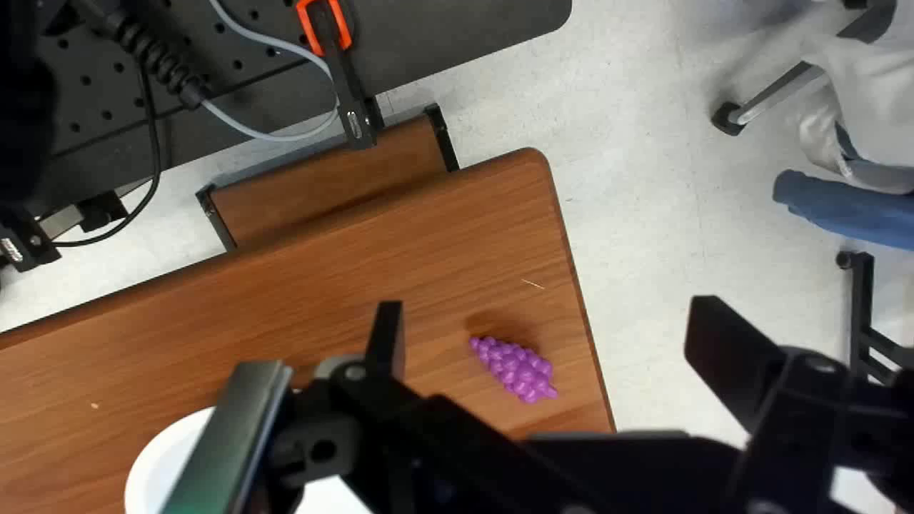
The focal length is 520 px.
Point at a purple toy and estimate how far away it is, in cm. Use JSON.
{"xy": [522, 370], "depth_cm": 42.4}
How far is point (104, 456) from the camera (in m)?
0.450
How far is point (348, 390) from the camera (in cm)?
10.8
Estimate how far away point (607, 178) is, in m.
1.254
